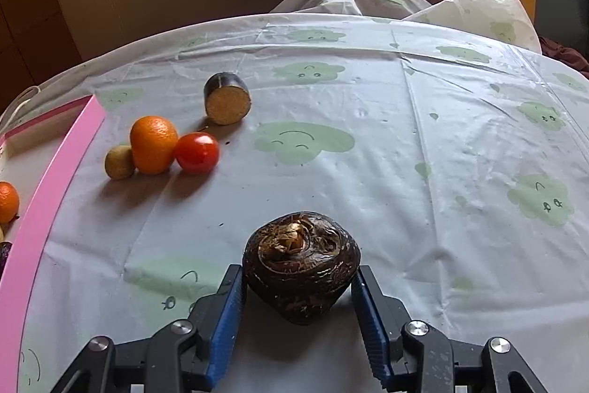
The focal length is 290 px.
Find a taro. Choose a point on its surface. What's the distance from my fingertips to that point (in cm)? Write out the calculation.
Where the fingertips would meet: at (300, 275), depth ≈ 12.9 cm
Taro: at (302, 267), depth ≈ 10.5 cm
Ahead = object depth - fingertip depth = 10.5 - 12.9 = -2.4 cm
Right of the fingertips ≈ 0.0 cm
Down from the fingertips ≈ -1.0 cm
Straight-line distance = sqrt(ahead^2 + right^2 + down^2) = sqrt((-2.4)^2 + 0.0^2 + (-1.0)^2) = 2.6 cm
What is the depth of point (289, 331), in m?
0.116
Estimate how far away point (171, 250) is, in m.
0.148
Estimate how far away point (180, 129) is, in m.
0.220
